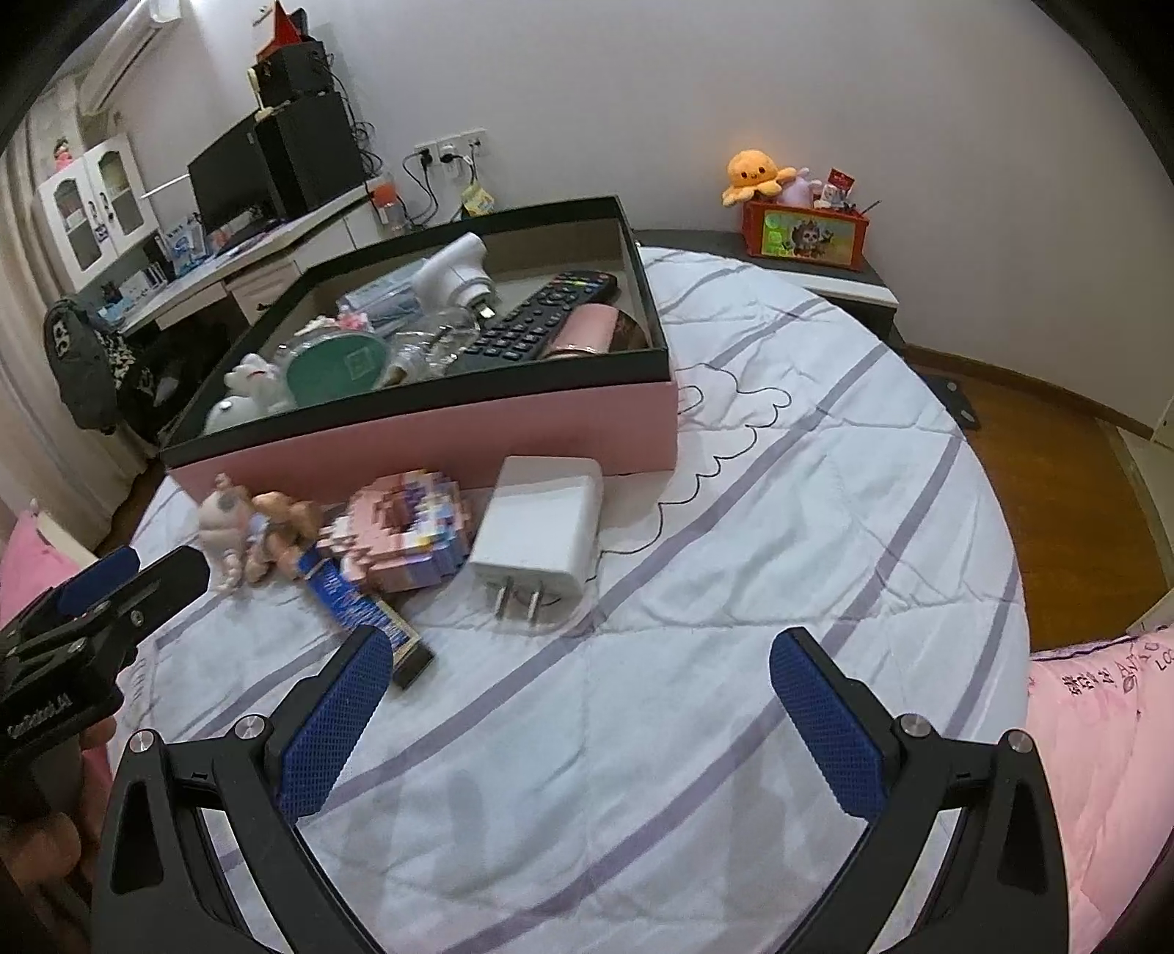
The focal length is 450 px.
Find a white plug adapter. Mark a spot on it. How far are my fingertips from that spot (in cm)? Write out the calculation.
Where the fingertips would meet: at (581, 628), depth ≈ 12.9 cm
White plug adapter: at (536, 538), depth ≈ 15.5 cm
Forward = object depth - fingertip depth = 15.5 - 12.9 = 2.6 cm
Right of the fingertips ≈ -1.6 cm
Down from the fingertips ≈ -2.5 cm
Total distance = √(forward² + right² + down²) = √(2.6² + (-1.6)² + (-2.5)²) = 3.9 cm
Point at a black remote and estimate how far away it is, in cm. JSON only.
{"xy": [519, 336], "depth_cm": 23.4}
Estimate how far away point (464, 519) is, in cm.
17.4
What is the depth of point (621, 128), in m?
0.933
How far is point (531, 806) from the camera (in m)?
0.114
